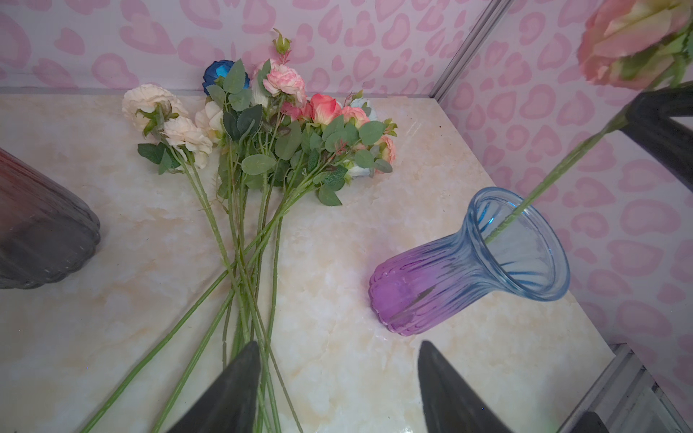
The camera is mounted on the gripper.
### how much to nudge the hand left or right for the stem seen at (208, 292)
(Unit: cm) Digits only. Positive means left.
15.6

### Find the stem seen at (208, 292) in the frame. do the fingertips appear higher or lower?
Lower.

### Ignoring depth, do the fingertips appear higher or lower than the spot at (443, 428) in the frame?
Higher.

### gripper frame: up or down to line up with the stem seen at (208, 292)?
down

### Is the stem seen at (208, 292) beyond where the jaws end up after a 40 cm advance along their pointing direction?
Nope.

